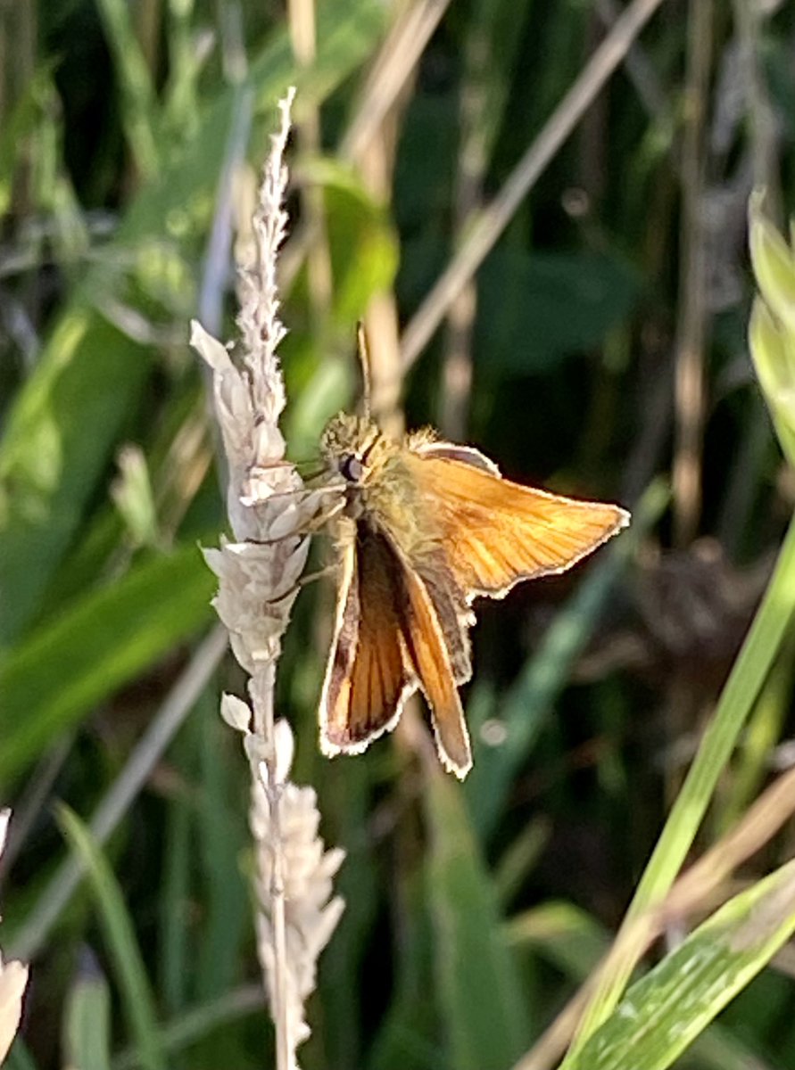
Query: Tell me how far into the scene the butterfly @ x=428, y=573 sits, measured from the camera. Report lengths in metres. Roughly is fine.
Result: Approx. 0.14 metres
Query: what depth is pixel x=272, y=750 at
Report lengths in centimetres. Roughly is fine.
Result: Approx. 12 centimetres
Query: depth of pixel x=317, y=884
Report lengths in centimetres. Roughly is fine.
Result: Approx. 13 centimetres
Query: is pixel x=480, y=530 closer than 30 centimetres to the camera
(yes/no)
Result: Yes
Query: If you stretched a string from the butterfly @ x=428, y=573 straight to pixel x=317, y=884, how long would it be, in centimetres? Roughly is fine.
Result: Approx. 2 centimetres
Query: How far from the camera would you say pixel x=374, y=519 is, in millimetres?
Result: Approx. 137 millimetres
